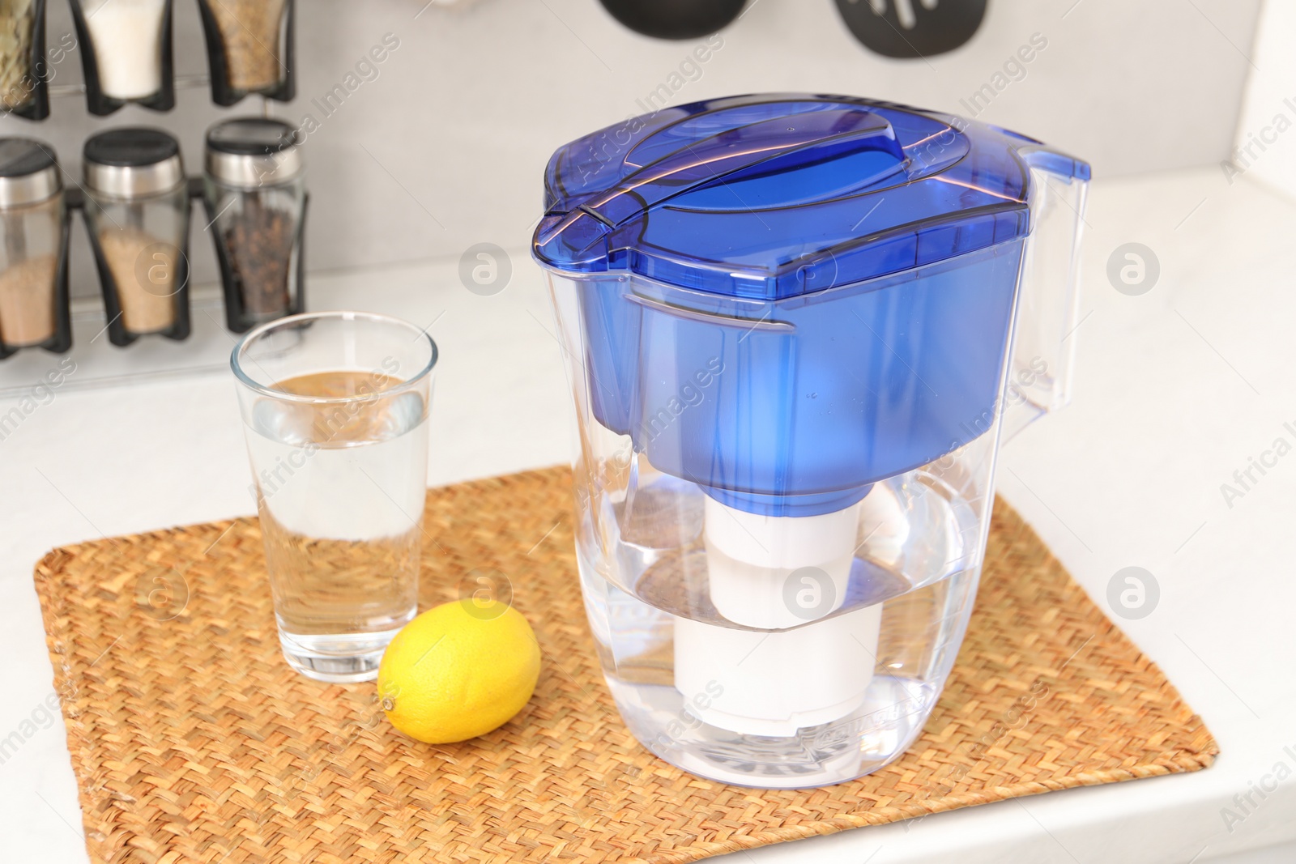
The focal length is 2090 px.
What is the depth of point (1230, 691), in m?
0.87
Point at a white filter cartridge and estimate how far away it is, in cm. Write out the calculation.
Location: (782, 602)
Edge pixels: (761, 734), (792, 518)
Apparent size = sqrt((792 - 761)**2 + (734 - 518)**2) = 218 px
True size ~ 8.4 cm
Depth = focal length * true size / apparent size = 2090 * 8.4 / 218 = 80.5 cm
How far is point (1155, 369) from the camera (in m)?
1.15
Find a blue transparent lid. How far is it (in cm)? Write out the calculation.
Location: (786, 192)
Edge pixels: (548, 207), (1085, 176)
Apparent size = sqrt((1085 - 548)**2 + (207 - 176)**2) = 538 px
True size ~ 19.4 cm
Depth = focal length * true size / apparent size = 2090 * 19.4 / 538 = 75.4 cm
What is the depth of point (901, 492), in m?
0.86
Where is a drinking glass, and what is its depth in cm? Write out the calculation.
Location: (337, 478)
Edge pixels: (332, 312), (345, 680)
Apparent size = sqrt((345 - 332)**2 + (680 - 312)**2) = 368 px
True size ~ 15.1 cm
Depth = focal length * true size / apparent size = 2090 * 15.1 / 368 = 85.8 cm
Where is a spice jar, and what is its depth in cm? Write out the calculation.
Location: (256, 218)
Edge pixels: (250, 119), (263, 319)
Apparent size = sqrt((263 - 250)**2 + (319 - 119)**2) = 200 px
True size ~ 10.4 cm
Depth = focal length * true size / apparent size = 2090 * 10.4 / 200 = 108.7 cm
